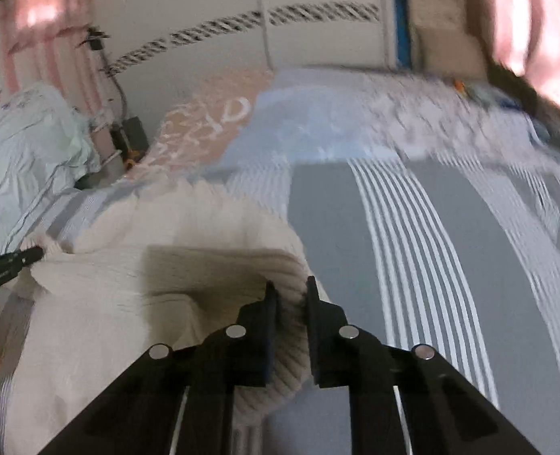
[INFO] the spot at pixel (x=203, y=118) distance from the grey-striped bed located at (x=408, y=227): 112.5 cm.
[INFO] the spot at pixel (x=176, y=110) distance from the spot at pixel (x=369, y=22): 163.9 cm.
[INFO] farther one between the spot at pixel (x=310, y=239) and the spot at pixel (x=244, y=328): The spot at pixel (x=310, y=239).
